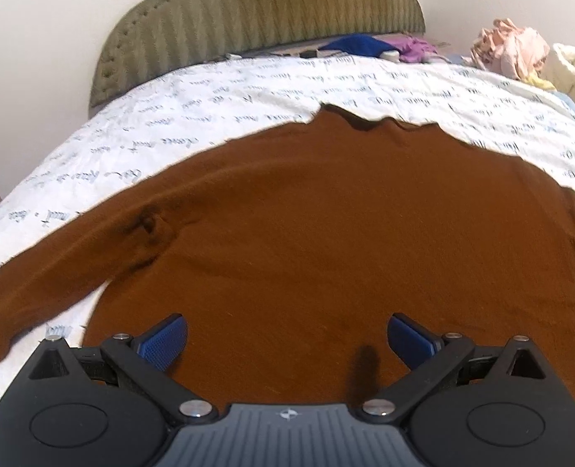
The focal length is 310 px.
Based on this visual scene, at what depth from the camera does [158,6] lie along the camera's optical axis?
753mm

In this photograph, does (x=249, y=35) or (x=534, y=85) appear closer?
(x=534, y=85)

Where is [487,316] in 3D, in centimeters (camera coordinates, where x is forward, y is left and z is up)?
(16.5, -12.8, -5.2)

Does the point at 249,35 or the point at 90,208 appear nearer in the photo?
the point at 90,208

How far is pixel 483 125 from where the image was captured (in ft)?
1.27

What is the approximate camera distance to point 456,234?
22.1 cm

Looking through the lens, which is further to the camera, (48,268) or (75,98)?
(75,98)

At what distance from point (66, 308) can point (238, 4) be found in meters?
1.17

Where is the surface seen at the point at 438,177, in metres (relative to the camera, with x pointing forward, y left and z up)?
(0.280, -0.149, 0.056)

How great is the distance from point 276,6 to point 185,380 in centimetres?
133.0

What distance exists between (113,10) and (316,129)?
0.90 meters

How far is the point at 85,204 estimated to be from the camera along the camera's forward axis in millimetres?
281

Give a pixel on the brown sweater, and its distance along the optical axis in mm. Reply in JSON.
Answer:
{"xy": [333, 231], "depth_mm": 231}

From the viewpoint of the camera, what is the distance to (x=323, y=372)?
5.98 inches

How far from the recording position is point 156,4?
744 mm

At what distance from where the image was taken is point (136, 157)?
1.110ft

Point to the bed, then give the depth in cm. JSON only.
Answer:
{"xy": [216, 93], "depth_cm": 46.9}

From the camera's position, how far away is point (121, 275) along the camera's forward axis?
20.1 centimetres

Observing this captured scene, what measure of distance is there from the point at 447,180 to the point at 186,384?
0.28 m
